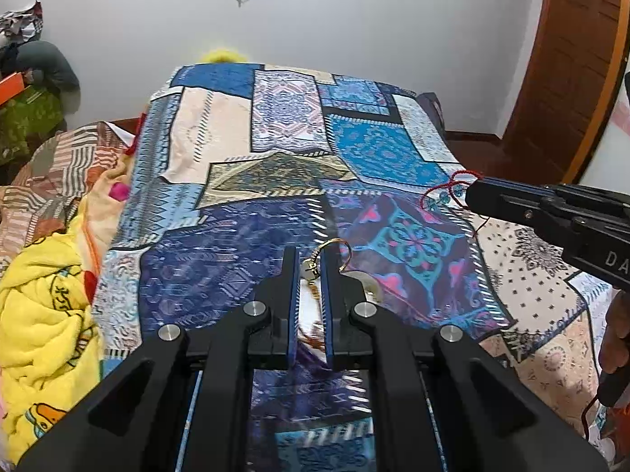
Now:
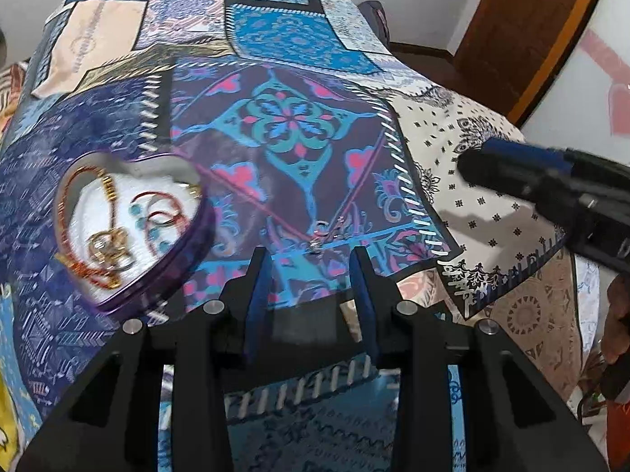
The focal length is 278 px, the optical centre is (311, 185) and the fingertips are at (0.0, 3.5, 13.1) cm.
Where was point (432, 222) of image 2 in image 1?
[498, 305]
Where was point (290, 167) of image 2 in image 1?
[419, 276]
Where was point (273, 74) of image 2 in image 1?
[396, 204]
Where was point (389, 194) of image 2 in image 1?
[473, 289]
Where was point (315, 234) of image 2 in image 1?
[433, 317]
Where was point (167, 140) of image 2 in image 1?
[338, 255]
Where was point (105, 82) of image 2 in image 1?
[267, 196]
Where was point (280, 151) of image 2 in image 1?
[414, 266]
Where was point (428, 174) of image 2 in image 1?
[495, 274]
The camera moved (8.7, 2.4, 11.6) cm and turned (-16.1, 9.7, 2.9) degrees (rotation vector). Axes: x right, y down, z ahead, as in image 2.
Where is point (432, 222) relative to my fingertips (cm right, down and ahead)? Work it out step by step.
Same point in image 1: (498, 305)
Lens distortion: too large to triangulate
Depth ≈ 21.8 cm
Right of the camera ≈ 10.2 cm
Down from the camera ≈ 3.1 cm
Offset = (right, down, depth) - fingertips = (10.2, 3.1, 21.8) - (0.0, 3.5, 13.1) = (10.2, -0.4, 8.7) cm
If I closed now, would that point be between the fingertips? no
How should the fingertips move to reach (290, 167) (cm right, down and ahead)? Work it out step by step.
Same point in image 1: (419, 276)
Lens distortion: too large to triangulate
Depth ≈ 19.8 cm
Right of the camera = (x - centre x) * depth / focal length = (290 - 311) * 19.8 / 278 = -1.5 cm
Down from the camera = (y - centre y) * depth / focal length = (167 - 185) * 19.8 / 278 = -1.3 cm
Offset = (right, down, depth) - fingertips = (-1.5, -1.3, 19.8) - (0.0, 3.5, 13.1) = (-1.5, -4.8, 6.7) cm
If I closed now, would that point be between the fingertips? no
